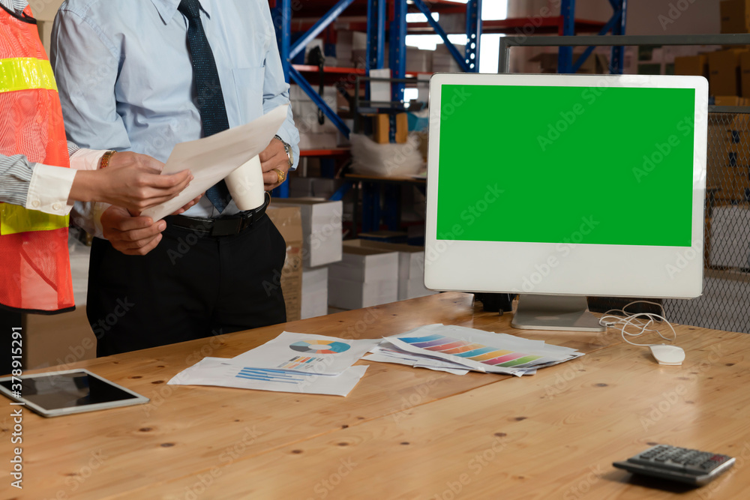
Operator: Determine the distance from the computer monitor near (566, 190) to the cardboard box near (292, 259). In cm, please. Digits only.
Robot: 187
Operator: Determine the distance from the calculator near (678, 464) to the document held in hand near (223, 163). In cm, please. Digits only.
Robot: 76
Operator: I'm about to grab the computer monitor. How wide is it (cm)? Digits only.
Robot: 48
Operator: Out of the document held in hand and the calculator, which one is the farther away?
Robot: document held in hand
Operator: From where this photo was taken, how far away is the cardboard box near (292, 259) (cm)? Digits only.
Robot: 374
Operator: Identify the larger of the document held in hand and the bar chart printout near (481, 348).
Robot: bar chart printout
Operator: Okay, and how long is the calculator (cm)? Digits only.
Robot: 15
